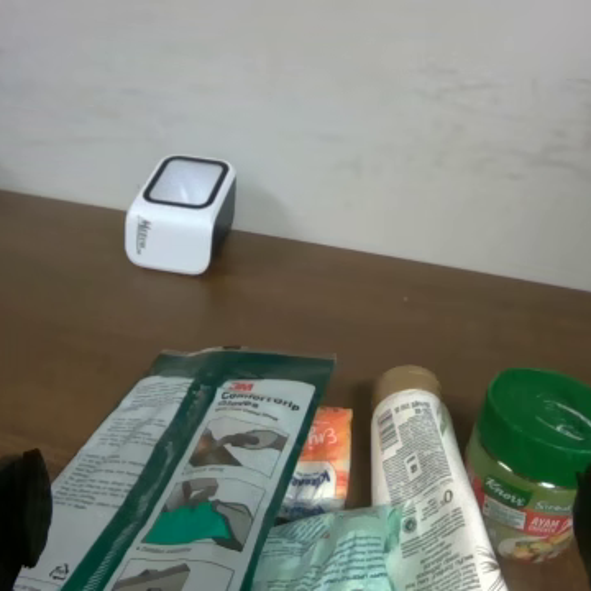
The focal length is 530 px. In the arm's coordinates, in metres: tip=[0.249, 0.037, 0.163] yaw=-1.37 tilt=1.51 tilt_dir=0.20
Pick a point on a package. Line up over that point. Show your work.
Package: at (166, 491)
Spot straight below the gripper: below the picture
Gap right in the picture ≈ -0.057 m
Gap up in the picture ≈ 0.125 m
Picture right, in the arm's axes = (cos(yaw), sin(yaw)) = (cos(-1.37), sin(-1.37)) = (0.199, -0.980)
Picture up, in the arm's axes = (-sin(yaw), cos(yaw)) = (0.980, 0.199)
Move = gap right × picture right + gap up × picture up = -0.057 × (0.199, -0.980) + 0.125 × (0.980, 0.199) = (0.111, 0.081) m
Target = tip + move = (0.249, 0.037) + (0.111, 0.081) = (0.360, 0.118) m
Distance to move = √(0.111² + 0.081²) = 0.137 m
Lined up before moving (within 0.02 m)? 0.137 ≥ 0.02, so no
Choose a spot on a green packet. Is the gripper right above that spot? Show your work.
Green packet: at (327, 550)
Spot straight below the gripper: below the picture
Gap right in the picture ≈ 0.022 m
Gap up in the picture ≈ 0.087 m
Picture right, in the arm's axes = (cos(yaw), sin(yaw)) = (cos(-1.37), sin(-1.37)) = (0.199, -0.980)
Picture up, in the arm's axes = (-sin(yaw), cos(yaw)) = (0.980, 0.199)
Move = gap right × picture right + gap up × picture up = 0.022 × (0.199, -0.980) + 0.087 × (0.980, 0.199) = (0.090, -0.004) m
Target = tip + move = (0.249, 0.037) + (0.090, -0.004) = (0.339, 0.033) m
Distance to move = √(0.090² + (-0.004)²) = 0.090 m
Lined up (within 0.02 m)? 0.090 ≥ 0.02, so no
